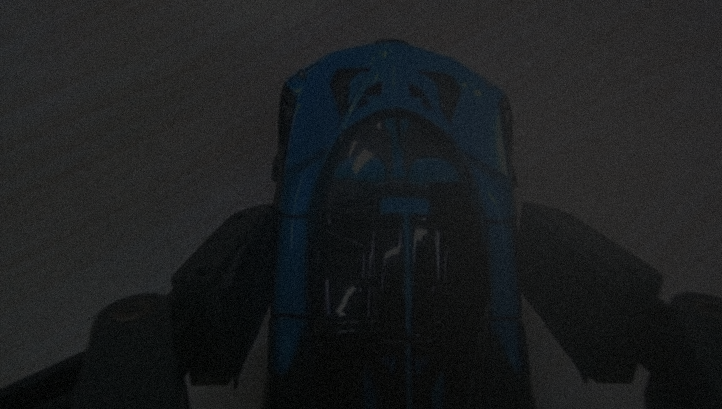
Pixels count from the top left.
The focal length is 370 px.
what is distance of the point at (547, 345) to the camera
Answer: 0.113 m
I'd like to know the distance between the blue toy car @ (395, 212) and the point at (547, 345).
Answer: 0.073 m
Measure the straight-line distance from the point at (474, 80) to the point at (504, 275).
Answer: 0.049 m
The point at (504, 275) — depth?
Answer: 0.081 m
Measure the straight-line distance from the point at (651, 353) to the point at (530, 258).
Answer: 0.028 m
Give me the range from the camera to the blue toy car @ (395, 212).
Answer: 0.079 m
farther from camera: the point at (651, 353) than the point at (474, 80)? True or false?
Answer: false
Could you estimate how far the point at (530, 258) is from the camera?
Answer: 0.084 m
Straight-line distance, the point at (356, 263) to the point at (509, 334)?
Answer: 0.036 m
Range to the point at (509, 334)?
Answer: 0.078 m
